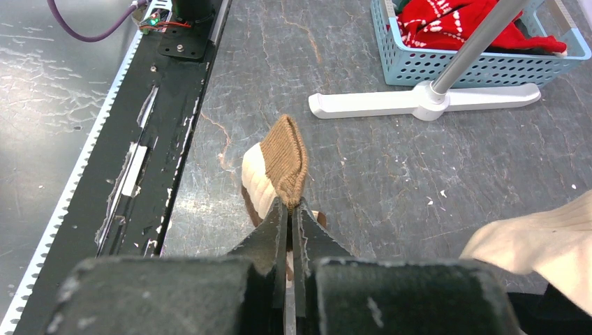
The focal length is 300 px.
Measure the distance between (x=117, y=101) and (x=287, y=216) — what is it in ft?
1.350

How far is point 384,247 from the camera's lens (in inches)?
14.65

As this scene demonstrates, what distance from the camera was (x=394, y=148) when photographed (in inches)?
17.13

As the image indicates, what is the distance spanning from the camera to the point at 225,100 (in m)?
0.446

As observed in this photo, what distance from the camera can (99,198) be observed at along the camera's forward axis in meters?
0.364

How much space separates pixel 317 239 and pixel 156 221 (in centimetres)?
32.4

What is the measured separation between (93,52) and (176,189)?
0.269 m

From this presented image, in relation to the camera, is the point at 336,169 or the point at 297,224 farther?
the point at 336,169

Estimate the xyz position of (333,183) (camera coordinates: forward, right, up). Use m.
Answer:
(0.403, 0.052, -0.020)

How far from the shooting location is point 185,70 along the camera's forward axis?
459mm

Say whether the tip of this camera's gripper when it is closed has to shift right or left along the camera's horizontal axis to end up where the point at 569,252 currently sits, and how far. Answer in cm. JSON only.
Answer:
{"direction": "right", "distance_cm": 18.2}

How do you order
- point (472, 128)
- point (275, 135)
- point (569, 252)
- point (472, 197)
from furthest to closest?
point (472, 128) > point (472, 197) > point (569, 252) > point (275, 135)

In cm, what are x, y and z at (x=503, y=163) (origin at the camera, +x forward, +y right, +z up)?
(44.1, 30.8, 0.7)

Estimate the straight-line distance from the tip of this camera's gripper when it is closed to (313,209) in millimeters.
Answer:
240

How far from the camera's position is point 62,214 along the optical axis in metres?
0.352

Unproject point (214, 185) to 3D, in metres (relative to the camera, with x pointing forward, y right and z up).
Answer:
(0.388, -0.103, -0.022)

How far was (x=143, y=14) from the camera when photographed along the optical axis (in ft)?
1.657

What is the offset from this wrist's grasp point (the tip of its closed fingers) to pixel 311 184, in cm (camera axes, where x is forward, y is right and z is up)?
(25.0, 2.4, -0.4)

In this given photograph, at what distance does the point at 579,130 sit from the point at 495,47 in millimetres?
209

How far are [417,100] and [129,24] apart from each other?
475 mm

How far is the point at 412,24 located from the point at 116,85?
0.449 metres

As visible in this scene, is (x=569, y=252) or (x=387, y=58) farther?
(x=387, y=58)

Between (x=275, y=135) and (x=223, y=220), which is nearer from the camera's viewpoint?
(x=275, y=135)

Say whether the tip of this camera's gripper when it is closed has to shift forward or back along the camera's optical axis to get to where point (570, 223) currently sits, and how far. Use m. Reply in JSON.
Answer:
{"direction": "forward", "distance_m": 0.061}

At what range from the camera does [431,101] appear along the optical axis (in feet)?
1.441

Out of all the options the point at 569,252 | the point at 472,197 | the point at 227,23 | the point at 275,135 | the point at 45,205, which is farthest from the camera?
the point at 227,23

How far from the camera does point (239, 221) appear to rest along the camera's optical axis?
371 millimetres
